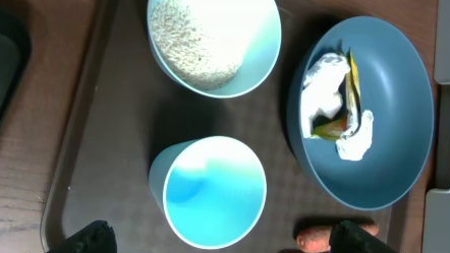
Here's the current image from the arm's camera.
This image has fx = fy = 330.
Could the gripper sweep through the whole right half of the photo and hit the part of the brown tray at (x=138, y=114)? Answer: no
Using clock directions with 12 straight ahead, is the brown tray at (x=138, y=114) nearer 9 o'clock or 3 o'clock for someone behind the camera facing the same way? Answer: 9 o'clock
